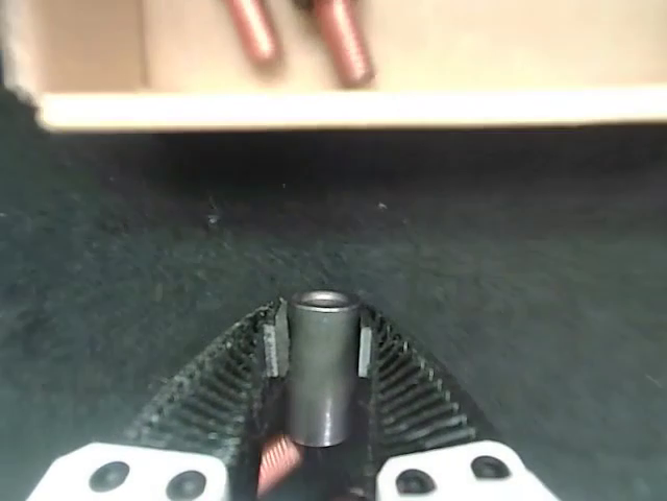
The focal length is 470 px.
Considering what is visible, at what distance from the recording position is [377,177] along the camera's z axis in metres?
0.141

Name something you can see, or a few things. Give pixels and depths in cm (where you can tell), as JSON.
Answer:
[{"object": "cardboard box", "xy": [344, 110]}, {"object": "dark sleeve", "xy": [318, 381], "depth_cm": 12.4}, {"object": "bench", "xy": [521, 240], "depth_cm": 13.8}, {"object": "copper bolt thread", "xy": [273, 463]}]

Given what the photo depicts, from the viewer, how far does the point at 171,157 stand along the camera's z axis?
14.8 cm

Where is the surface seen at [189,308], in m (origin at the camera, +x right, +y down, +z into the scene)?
(-0.046, 0.022, 0.156)

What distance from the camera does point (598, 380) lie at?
0.477 ft

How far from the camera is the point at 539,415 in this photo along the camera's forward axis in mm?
149

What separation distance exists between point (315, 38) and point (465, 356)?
106mm

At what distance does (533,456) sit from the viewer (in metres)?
0.153

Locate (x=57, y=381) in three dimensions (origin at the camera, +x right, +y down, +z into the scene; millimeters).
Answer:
(-95, 49, 168)

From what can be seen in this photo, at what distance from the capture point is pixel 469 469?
0.254ft

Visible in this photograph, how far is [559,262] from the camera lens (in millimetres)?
138

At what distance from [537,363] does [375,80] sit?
0.098 m

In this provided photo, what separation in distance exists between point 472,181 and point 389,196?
2.4 cm

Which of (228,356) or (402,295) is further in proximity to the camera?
(402,295)

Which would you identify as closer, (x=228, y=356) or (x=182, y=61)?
(x=228, y=356)

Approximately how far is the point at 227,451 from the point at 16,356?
12.5cm

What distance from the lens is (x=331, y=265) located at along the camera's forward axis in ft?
0.483
